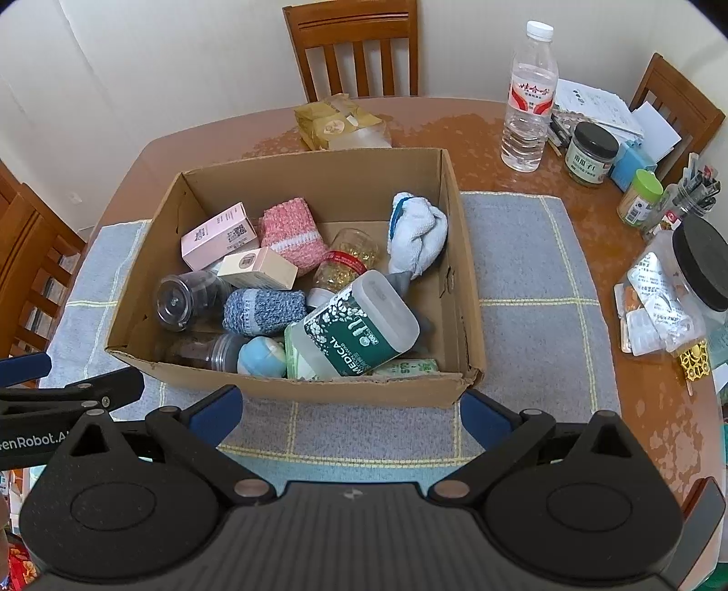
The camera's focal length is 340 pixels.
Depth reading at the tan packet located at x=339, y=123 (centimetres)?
40.8 cm.
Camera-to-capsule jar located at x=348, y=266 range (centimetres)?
31.4 cm.
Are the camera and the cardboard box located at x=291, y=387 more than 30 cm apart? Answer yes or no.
No.
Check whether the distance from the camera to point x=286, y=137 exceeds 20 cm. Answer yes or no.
Yes.
